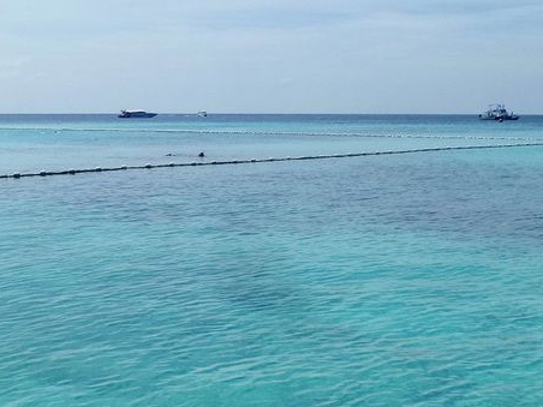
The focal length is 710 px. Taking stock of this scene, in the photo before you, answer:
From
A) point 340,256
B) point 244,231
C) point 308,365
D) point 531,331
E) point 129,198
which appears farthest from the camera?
point 129,198

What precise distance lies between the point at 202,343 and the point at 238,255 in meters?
9.56

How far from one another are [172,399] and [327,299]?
25.0 ft

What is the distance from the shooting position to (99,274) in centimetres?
2107

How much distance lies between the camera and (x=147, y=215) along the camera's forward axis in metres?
33.1

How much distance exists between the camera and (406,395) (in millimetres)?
12701

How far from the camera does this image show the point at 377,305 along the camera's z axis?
18519mm

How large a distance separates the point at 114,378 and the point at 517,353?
8.30 m

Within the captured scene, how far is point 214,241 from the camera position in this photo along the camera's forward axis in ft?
87.8

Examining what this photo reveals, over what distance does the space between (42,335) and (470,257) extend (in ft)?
50.3

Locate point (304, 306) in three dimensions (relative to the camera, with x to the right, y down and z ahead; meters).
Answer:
(0.80, 2.67, 18.21)

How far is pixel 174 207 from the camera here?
118 feet

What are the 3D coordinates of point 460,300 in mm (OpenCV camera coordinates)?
(4901, 2604, 19196)

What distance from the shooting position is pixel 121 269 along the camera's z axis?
21.8m

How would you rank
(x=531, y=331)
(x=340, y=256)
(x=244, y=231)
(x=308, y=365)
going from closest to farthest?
(x=308, y=365)
(x=531, y=331)
(x=340, y=256)
(x=244, y=231)

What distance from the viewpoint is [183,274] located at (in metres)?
21.4

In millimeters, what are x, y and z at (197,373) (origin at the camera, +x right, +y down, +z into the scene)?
(-1418, 3260, 13269)

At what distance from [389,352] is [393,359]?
1.42 ft

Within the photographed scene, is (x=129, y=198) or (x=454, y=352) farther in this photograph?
(x=129, y=198)

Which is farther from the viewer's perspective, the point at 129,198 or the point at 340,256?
the point at 129,198

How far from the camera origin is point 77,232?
28.2m

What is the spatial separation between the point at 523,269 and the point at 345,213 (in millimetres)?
12404

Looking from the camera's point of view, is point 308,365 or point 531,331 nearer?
point 308,365
